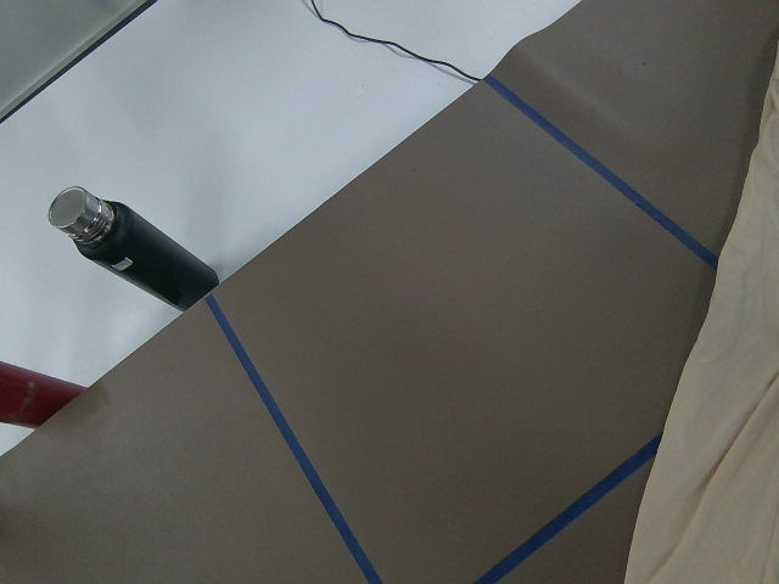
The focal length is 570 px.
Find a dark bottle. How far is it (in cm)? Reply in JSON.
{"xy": [110, 234], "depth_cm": 58.9}
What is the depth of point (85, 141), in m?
0.957
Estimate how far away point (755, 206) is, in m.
0.503
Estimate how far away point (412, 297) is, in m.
0.568
